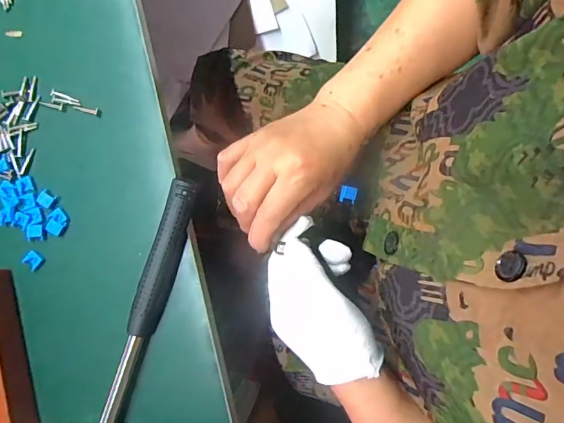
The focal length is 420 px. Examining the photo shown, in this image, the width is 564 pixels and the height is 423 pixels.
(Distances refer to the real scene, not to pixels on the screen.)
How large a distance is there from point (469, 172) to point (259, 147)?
16.6cm

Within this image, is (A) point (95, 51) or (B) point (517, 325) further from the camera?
(A) point (95, 51)

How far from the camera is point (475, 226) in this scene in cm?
24.4

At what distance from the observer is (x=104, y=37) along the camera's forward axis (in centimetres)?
38.3

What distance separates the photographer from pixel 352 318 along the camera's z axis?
0.307 metres

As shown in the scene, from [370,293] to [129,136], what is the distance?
264mm

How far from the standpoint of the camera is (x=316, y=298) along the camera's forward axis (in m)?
0.317

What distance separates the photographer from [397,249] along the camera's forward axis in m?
0.298

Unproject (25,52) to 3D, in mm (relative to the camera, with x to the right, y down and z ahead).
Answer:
(-239, -148, 388)

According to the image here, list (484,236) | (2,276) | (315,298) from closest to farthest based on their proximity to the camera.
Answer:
(484,236), (315,298), (2,276)

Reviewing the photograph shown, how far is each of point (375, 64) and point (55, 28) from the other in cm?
29.8

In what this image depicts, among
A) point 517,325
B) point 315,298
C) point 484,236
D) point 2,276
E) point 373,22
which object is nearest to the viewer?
point 517,325

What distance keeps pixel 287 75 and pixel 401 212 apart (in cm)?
35.1

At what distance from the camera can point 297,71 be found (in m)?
0.576

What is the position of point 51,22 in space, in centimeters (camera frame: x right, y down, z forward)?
(-21.6, -17.8, 39.0)

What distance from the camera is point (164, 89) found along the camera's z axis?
83.6 cm

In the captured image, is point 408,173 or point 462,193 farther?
point 408,173

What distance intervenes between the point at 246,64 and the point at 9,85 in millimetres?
311

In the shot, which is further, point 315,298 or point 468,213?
point 315,298

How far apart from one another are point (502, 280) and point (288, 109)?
403 millimetres

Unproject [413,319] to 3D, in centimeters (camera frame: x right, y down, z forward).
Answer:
(8.9, 7.3, 28.0)

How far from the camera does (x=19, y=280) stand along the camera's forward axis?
361mm

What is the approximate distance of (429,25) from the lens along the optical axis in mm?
354
